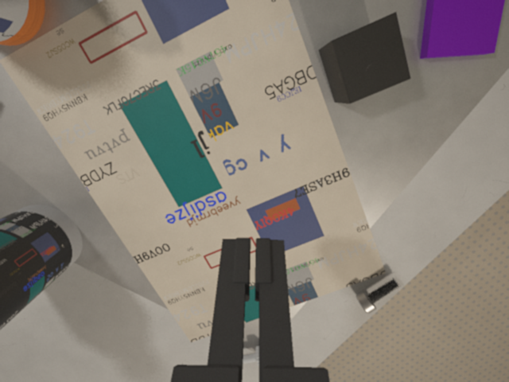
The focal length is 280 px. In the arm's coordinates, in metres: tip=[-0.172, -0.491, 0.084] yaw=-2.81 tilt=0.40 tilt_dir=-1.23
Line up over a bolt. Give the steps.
Bolt: pixel (375, 295)
Spot straight below the gripper: (254, 186)
Error right in the picture ≈ 0.115 m
Error up in the picture ≈ -0.100 m
Picture right, in the arm's axes = (cos(yaw), sin(yaw)) = (cos(-2.81), sin(-2.81)) = (-0.946, -0.326)
Picture up, in the arm's axes = (-sin(yaw), cos(yaw)) = (0.326, -0.946)
Move = error right × picture right + error up × picture up = 0.115 × (-0.946, -0.326) + (-0.100) × (0.326, -0.946) = (-0.141, 0.057) m
New position = tip + move = (-0.172, -0.491) + (-0.141, 0.057) = (-0.313, -0.434) m
Distance to move = √((-0.141)² + 0.057²) = 0.152 m
Already lined up (within 0.02 m)? 0.152 ≥ 0.02, so no
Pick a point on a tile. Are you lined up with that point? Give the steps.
Tile: pixel (460, 28)
Spot straight below the gripper: (254, 186)
Error right in the picture ≈ 0.138 m
Error up in the picture ≈ 0.119 m
Picture right, in the arm's axes = (cos(yaw), sin(yaw)) = (cos(-2.81), sin(-2.81)) = (-0.946, -0.326)
Picture up, in the arm's axes = (-sin(yaw), cos(yaw)) = (0.326, -0.946)
Move = error right × picture right + error up × picture up = 0.138 × (-0.946, -0.326) + 0.119 × (0.326, -0.946) = (-0.092, -0.158) m
New position = tip + move = (-0.172, -0.491) + (-0.092, -0.158) = (-0.264, -0.649) m
Distance to move = √((-0.092)² + (-0.158)²) = 0.183 m
Lined up (within 0.02 m)? 0.183 ≥ 0.02, so no
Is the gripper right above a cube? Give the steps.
Cube: pixel (366, 60)
Spot straight below the gripper: (254, 186)
Error right in the picture ≈ 0.066 m
Error up in the picture ≈ 0.095 m
Picture right, in the arm's axes = (cos(yaw), sin(yaw)) = (cos(-2.81), sin(-2.81)) = (-0.946, -0.326)
Picture up, in the arm's axes = (-sin(yaw), cos(yaw)) = (0.326, -0.946)
Move = error right × picture right + error up × picture up = 0.066 × (-0.946, -0.326) + 0.095 × (0.326, -0.946) = (-0.031, -0.111) m
New position = tip + move = (-0.172, -0.491) + (-0.031, -0.111) = (-0.203, -0.602) m
Distance to move = √((-0.031)² + (-0.111)²) = 0.115 m
Lined up (within 0.02 m)? 0.115 ≥ 0.02, so no
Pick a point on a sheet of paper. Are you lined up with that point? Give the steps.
Sheet of paper: pixel (201, 143)
Spot straight below the gripper: (254, 186)
Error right in the picture ≈ -0.043 m
Error up in the picture ≈ 0.035 m
Picture right, in the arm's axes = (cos(yaw), sin(yaw)) = (cos(-2.81), sin(-2.81)) = (-0.946, -0.326)
Picture up, in the arm's axes = (-sin(yaw), cos(yaw)) = (0.326, -0.946)
Move = error right × picture right + error up × picture up = -0.043 × (-0.946, -0.326) + 0.035 × (0.326, -0.946) = (0.052, -0.019) m
New position = tip + move = (-0.172, -0.491) + (0.052, -0.019) = (-0.120, -0.510) m
Distance to move = √(0.052² + (-0.019)²) = 0.055 m
Lined up (within 0.02 m)? 0.055 ≥ 0.02, so no
